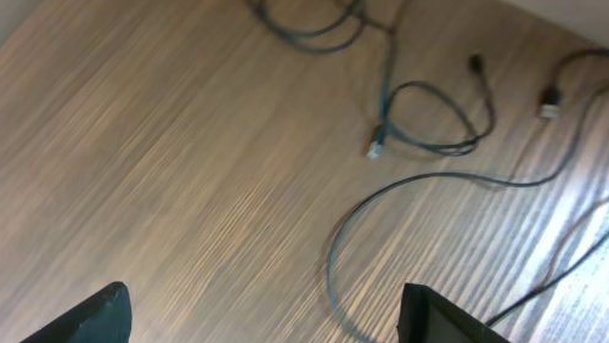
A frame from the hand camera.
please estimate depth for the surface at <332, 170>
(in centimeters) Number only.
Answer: 40.4
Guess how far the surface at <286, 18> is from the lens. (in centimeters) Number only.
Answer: 44.8
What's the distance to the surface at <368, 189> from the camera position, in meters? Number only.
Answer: 0.399
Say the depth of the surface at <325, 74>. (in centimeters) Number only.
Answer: 43.0
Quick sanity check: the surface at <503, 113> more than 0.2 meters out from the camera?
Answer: yes
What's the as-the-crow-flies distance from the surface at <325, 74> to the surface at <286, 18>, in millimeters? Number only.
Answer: 85
